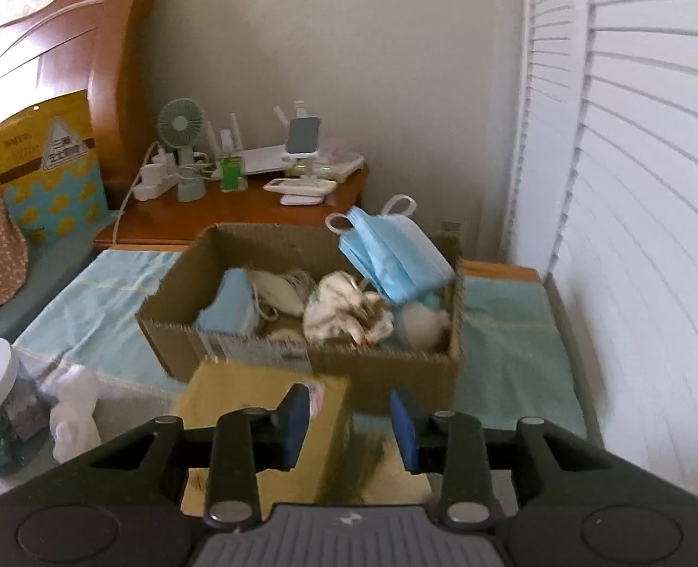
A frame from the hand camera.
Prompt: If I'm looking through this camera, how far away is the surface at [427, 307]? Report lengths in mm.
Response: Looks like 274 millimeters.

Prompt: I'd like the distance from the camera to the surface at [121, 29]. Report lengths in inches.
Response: About 26.3 inches.

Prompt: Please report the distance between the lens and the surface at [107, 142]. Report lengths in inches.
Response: The camera is 29.8 inches from the surface at [107, 142].

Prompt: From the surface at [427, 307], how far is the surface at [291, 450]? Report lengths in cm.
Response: Somewhere around 19.5 centimeters.

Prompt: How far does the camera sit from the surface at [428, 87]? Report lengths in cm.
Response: I'd say 79.0 centimeters.

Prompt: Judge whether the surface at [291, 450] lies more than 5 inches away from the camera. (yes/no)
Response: No

